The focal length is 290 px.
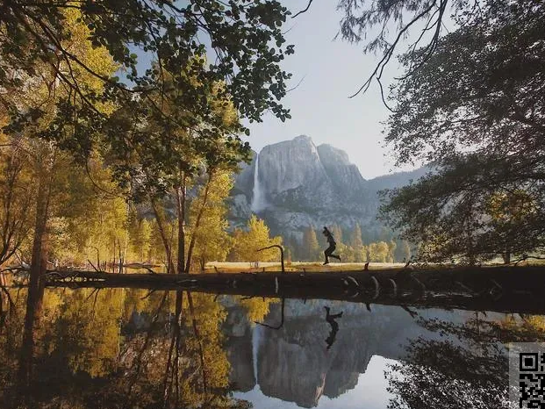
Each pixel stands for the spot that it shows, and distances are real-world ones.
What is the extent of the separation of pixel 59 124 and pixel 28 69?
0.71 m

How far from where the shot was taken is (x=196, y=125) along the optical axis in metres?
4.16

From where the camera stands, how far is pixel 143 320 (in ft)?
19.5

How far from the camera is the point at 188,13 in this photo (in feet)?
10.8

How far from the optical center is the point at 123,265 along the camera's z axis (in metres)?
24.5

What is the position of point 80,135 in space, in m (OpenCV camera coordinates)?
(-2.70, -0.95, 4.02)

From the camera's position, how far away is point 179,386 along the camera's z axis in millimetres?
2716

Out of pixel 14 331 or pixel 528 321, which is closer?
pixel 14 331

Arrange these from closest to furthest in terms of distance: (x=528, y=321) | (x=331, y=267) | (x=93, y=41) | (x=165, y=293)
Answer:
(x=93, y=41)
(x=528, y=321)
(x=165, y=293)
(x=331, y=267)

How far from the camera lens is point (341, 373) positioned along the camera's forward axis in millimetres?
3526

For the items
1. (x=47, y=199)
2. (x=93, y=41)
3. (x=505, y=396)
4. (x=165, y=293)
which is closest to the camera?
(x=505, y=396)

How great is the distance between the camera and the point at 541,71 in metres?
7.36

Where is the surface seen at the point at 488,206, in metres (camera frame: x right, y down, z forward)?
(7.05, 0.10, 9.84)

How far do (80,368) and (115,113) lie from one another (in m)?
3.29

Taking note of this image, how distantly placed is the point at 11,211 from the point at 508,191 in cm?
2320

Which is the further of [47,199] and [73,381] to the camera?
[47,199]

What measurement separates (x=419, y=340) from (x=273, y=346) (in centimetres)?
248

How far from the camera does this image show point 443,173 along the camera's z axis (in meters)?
10.2

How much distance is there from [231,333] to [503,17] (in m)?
10.1

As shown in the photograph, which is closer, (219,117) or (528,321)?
(219,117)

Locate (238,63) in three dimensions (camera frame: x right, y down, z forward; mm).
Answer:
(-426, -1693, 3569)

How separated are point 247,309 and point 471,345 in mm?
5522

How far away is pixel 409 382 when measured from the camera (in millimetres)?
3163
